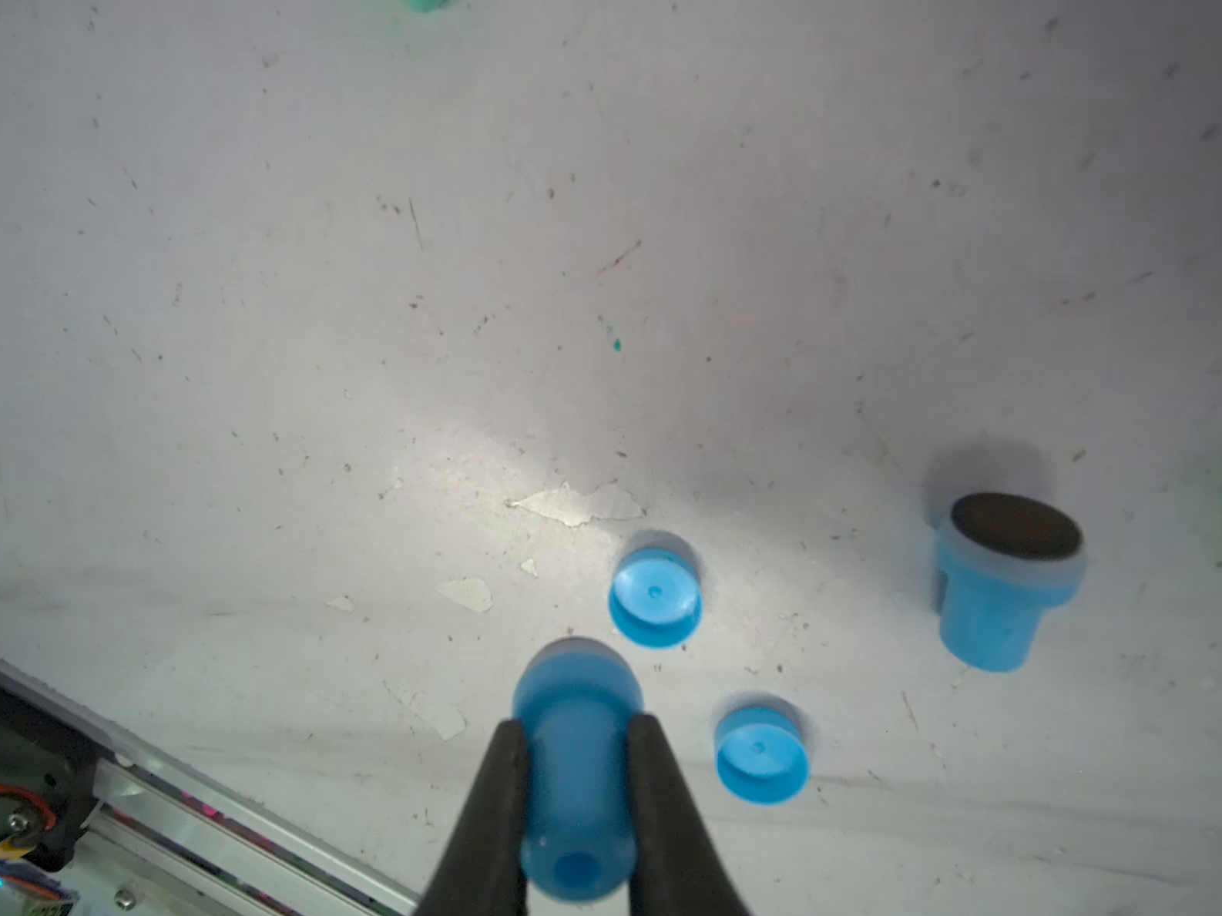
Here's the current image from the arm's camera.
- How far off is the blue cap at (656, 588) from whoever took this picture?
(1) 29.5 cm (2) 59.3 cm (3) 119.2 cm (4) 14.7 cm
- (4)
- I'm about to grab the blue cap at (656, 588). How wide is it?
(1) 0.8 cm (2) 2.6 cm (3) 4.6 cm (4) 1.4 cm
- (2)
